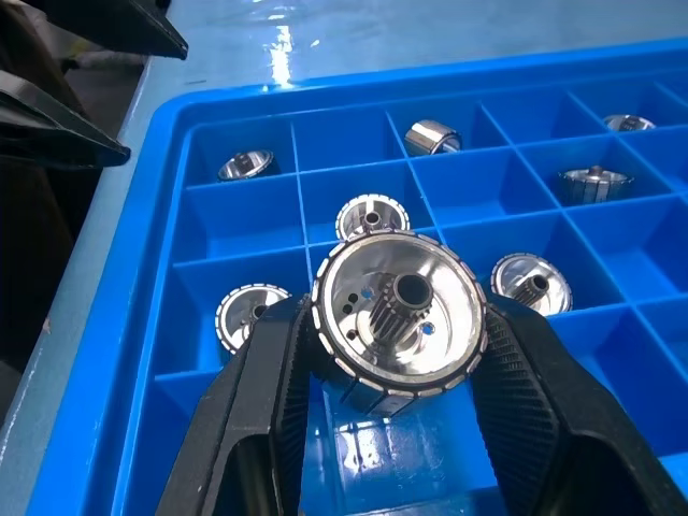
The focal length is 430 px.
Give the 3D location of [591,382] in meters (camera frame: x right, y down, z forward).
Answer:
(0.040, 0.020, 0.066)

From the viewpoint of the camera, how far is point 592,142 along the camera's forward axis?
0.199 meters

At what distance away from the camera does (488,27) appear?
0.396 metres

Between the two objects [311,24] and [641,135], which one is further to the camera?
[311,24]

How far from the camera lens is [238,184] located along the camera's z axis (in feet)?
0.608

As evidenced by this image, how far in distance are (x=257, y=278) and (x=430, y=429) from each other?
84mm

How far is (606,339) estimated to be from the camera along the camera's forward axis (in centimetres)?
15.4

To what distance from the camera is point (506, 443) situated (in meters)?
0.074

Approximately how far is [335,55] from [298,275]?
0.284 metres

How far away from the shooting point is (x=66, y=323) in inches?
7.63

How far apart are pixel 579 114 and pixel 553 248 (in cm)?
8.6

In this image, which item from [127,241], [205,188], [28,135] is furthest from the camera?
[205,188]

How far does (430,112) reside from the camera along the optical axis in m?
0.223

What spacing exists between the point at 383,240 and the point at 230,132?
0.147m

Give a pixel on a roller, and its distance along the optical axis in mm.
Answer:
(398,324), 81 mm

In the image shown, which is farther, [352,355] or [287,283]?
[287,283]

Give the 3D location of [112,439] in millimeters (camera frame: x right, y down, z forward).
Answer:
(-54, 44, 101)

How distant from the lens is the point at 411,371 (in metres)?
0.080
